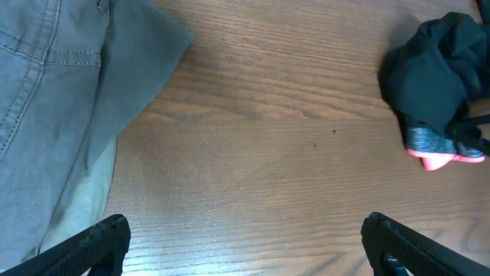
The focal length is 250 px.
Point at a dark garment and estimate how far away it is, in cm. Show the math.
Location: (434, 76)
Edge pixels: (434, 20), (434, 152)
Size in the image = 152 - 20 = 132 px
Physical size ≈ 19.3 cm
Depth = focal length × physical size / size in the image = 250 × 19.3 / 132 = 36.6 cm
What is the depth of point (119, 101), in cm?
23.5
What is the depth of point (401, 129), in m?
0.395
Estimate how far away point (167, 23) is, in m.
0.274
